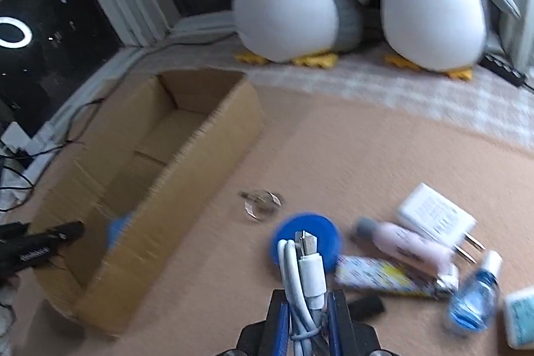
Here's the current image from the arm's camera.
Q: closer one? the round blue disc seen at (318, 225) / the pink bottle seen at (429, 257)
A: pink bottle
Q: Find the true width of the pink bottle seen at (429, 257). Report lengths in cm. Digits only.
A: 2.0
